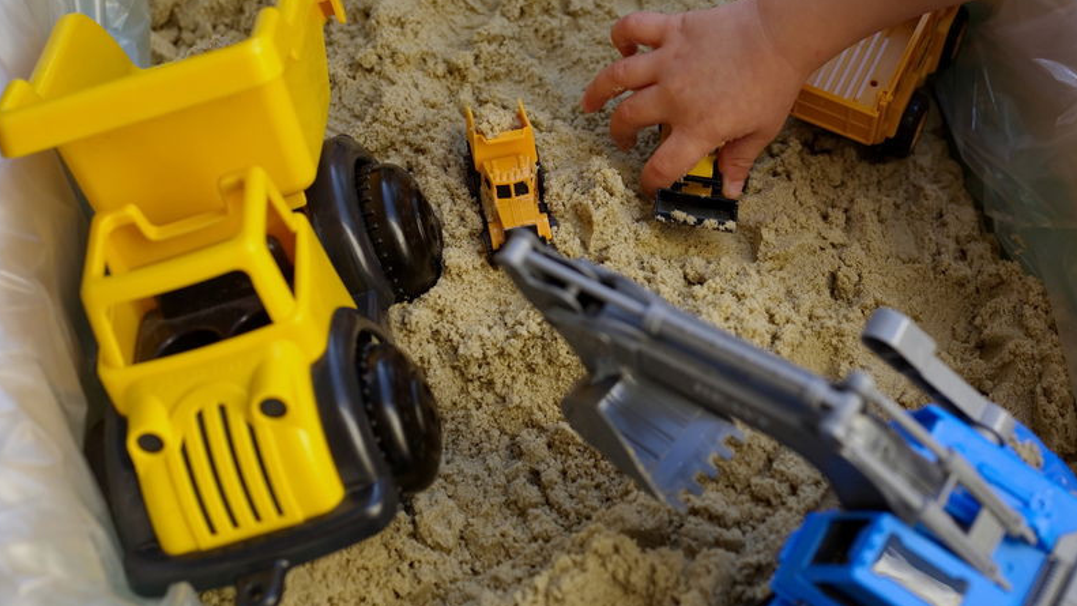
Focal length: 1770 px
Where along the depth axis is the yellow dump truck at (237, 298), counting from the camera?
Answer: 25.2 in
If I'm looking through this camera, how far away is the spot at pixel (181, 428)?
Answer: 23.4 in
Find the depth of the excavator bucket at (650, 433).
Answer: 23.6 in
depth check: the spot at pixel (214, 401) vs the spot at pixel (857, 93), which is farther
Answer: The spot at pixel (857, 93)
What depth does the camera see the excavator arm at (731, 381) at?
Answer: 21.1 in
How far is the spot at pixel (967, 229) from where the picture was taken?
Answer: 30.7 in
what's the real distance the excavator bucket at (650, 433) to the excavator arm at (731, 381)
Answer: 2.9 in
